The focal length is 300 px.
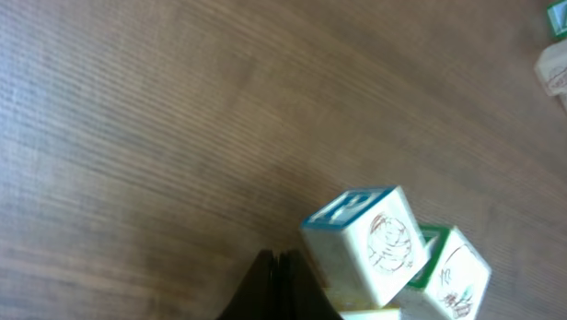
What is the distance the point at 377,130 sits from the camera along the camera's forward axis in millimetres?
147

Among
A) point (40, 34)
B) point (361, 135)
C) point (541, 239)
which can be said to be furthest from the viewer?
point (541, 239)

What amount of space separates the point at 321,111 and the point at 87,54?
0.089 m

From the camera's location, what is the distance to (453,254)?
4.54 inches

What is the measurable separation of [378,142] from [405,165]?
2.0 centimetres

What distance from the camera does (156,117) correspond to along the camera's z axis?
10.2cm

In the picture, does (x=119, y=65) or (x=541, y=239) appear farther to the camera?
(x=541, y=239)

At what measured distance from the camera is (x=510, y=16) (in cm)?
22.2

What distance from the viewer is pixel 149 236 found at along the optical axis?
96 mm

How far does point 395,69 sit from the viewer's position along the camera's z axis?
0.519 ft

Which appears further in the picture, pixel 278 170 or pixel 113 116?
pixel 278 170

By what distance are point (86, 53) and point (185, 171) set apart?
4.9cm

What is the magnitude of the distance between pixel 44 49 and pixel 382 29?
0.147 meters

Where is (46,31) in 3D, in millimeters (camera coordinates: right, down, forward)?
(-73, -39, 91)

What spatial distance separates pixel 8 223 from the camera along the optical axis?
8.1 cm

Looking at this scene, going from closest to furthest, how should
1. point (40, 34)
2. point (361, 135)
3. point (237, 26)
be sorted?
point (40, 34) < point (237, 26) < point (361, 135)

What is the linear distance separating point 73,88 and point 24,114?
15 mm

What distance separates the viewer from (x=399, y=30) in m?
0.164

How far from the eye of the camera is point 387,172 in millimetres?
146

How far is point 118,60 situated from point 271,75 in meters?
0.056

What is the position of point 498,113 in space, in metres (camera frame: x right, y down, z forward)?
(0.143, -0.031, 0.197)

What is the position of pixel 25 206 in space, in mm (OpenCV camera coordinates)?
(-73, 13, 83)

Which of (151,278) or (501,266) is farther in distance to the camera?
(501,266)
